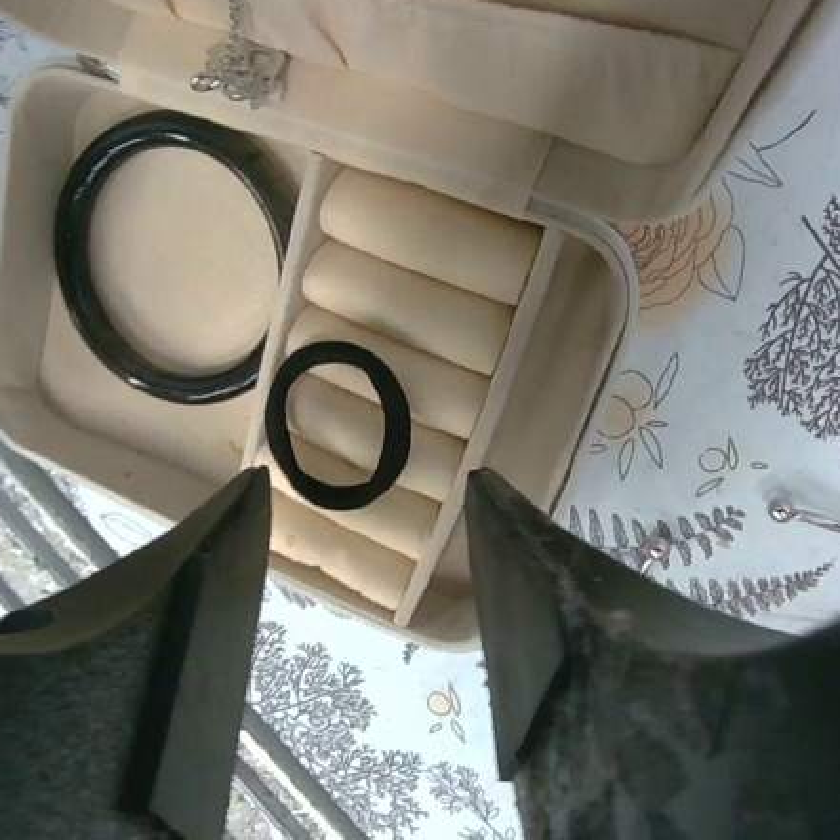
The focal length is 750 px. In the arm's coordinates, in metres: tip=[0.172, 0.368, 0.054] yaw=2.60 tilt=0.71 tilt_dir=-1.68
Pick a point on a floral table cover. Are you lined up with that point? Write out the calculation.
Floral table cover: pixel (799, 362)
Where the gripper would land if lowered vertically: (399, 455)
Offset right in the picture: about 0.082 m
Offset up in the picture: about 0.021 m
Picture right, in the arm's axes = (cos(yaw), sin(yaw)) = (cos(2.60), sin(2.60)) = (-0.857, 0.516)
Picture up, in the arm's axes = (-sin(yaw), cos(yaw)) = (-0.516, -0.857)
Move = offset right * picture right + offset up * picture up = 0.082 * (-0.857, 0.516) + 0.021 * (-0.516, -0.857) = (-0.081, 0.024) m
New position = tip + move = (0.172, 0.368) + (-0.081, 0.024) = (0.091, 0.392) m
Length of the move = sqrt((-0.081)^2 + 0.024^2) = 0.084 m
Lined up (within 0.02 m)? 0.084 >= 0.02, so no
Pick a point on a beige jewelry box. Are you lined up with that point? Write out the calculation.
Beige jewelry box: pixel (549, 77)
Where the gripper would land if lowered vertically: (399, 455)
Offset right in the picture: about 0.032 m
Offset up in the picture: about 0.075 m
Picture right, in the arm's axes = (cos(yaw), sin(yaw)) = (cos(2.60), sin(2.60)) = (-0.857, 0.516)
Picture up, in the arm's axes = (-sin(yaw), cos(yaw)) = (-0.516, -0.857)
Move = offset right * picture right + offset up * picture up = 0.032 * (-0.857, 0.516) + 0.075 * (-0.516, -0.857) = (-0.066, -0.048) m
New position = tip + move = (0.172, 0.368) + (-0.066, -0.048) = (0.106, 0.320) m
Length of the move = sqrt((-0.066)^2 + (-0.048)^2) = 0.082 m
Lined up (within 0.02 m)? 0.082 >= 0.02, so no
